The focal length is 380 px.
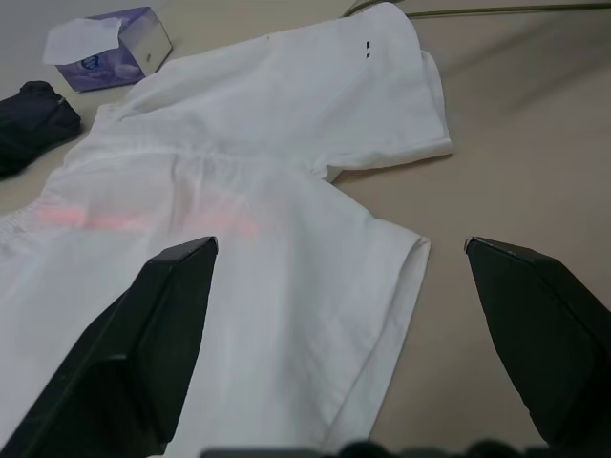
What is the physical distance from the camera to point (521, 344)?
0.078m

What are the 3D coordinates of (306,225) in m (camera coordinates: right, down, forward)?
(0.001, -0.003, 0.234)

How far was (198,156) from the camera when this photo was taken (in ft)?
1.026

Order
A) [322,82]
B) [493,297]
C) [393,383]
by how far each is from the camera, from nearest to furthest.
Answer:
[493,297], [393,383], [322,82]

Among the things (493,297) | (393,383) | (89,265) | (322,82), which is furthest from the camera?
(322,82)

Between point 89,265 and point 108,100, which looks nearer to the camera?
point 89,265

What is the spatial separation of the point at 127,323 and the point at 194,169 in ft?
0.839

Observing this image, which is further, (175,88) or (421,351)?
(175,88)

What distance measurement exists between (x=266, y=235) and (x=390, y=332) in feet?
0.316

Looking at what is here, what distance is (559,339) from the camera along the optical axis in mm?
67

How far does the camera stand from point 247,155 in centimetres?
29.8

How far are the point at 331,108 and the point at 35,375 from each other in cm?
28.8

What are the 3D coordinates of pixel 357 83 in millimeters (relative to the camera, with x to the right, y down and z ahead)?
(49, -136, 347)

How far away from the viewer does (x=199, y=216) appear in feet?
0.874

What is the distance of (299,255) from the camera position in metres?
0.221

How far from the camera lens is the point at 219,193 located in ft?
0.911

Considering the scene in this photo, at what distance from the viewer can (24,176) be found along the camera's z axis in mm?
395

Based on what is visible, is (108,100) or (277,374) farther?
(108,100)

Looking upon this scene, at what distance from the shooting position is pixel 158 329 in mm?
64

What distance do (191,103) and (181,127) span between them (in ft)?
0.204

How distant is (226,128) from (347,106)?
0.114 metres

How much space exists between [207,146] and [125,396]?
27.9 cm

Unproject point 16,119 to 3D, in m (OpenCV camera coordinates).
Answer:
(-0.299, -0.115, 0.387)
